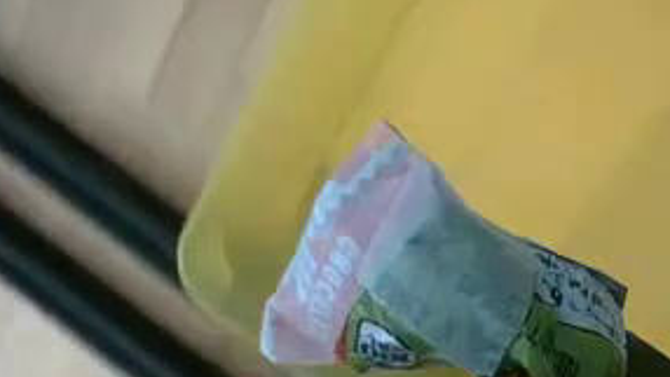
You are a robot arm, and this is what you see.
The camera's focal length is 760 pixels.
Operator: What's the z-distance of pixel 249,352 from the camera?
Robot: 33.2 centimeters
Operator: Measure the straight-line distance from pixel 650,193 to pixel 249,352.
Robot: 18.0 centimeters
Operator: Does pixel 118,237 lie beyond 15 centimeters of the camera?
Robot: yes
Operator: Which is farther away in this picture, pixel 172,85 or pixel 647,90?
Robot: pixel 172,85
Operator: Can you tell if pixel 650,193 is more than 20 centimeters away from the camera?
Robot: yes
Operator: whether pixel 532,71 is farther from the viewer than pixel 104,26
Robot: no
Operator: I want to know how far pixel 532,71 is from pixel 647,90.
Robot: 4.0 centimeters
